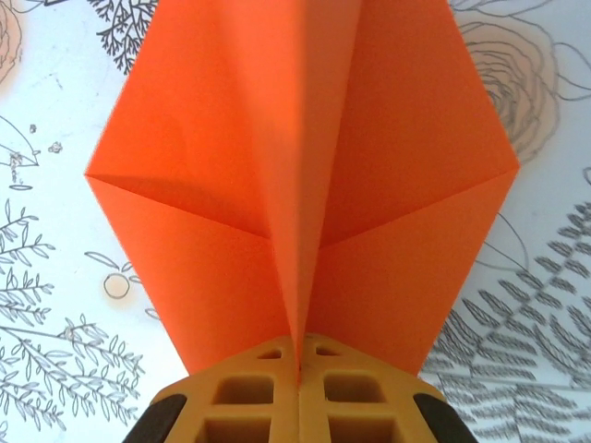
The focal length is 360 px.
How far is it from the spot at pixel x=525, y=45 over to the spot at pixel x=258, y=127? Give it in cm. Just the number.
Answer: 6.7
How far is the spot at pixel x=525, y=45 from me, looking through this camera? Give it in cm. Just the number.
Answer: 8.7
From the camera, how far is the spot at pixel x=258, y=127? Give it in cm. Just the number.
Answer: 8.1
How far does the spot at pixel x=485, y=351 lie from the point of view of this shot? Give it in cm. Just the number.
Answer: 9.8
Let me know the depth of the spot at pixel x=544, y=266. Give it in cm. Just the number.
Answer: 9.3
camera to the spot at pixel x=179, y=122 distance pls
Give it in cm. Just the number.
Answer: 8.3
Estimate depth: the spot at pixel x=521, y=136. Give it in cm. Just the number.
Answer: 8.9
